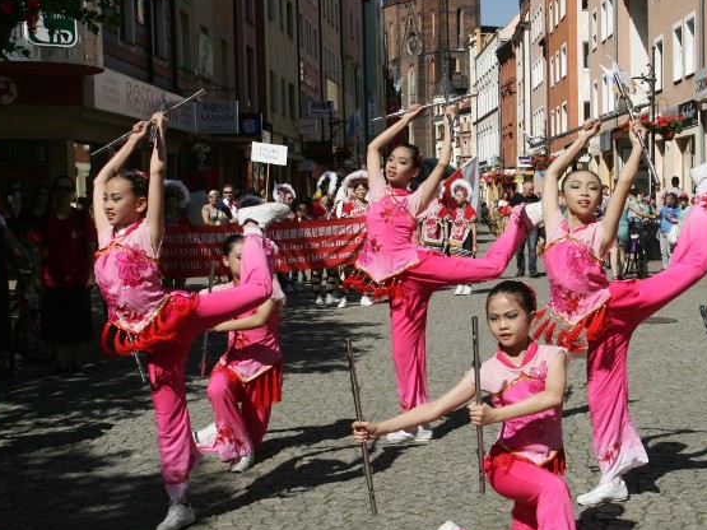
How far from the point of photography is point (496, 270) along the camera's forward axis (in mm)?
6916

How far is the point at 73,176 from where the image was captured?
821 inches

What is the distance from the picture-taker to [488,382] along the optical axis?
4.62 m

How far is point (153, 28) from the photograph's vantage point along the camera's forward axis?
1055 inches

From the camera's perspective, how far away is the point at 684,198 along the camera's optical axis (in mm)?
23738

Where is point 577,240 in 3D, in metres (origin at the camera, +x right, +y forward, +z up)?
(1.11, 5.67, 0.12)

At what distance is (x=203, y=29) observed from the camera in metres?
32.1

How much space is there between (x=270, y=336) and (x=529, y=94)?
2555 inches

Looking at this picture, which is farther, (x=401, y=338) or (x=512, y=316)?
(x=401, y=338)

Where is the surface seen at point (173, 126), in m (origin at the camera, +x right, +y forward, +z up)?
(-4.12, 26.83, 3.18)

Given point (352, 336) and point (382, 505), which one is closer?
point (382, 505)

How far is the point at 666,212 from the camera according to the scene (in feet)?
73.8

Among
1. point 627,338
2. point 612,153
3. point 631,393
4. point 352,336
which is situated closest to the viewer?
point 627,338

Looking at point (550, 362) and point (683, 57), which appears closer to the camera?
point (550, 362)

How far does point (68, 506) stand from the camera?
241 inches

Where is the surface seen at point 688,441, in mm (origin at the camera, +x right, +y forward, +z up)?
(2095, 7082, -1105)

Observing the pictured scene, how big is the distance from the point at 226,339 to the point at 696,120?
19.6 meters

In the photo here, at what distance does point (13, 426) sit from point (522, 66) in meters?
67.4

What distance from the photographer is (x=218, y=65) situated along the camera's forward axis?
113 ft

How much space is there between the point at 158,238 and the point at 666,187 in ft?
93.1

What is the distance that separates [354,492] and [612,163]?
3842 centimetres

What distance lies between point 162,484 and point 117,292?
4.56ft

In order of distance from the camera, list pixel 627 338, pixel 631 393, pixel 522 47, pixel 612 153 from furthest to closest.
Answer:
pixel 522 47 → pixel 612 153 → pixel 631 393 → pixel 627 338
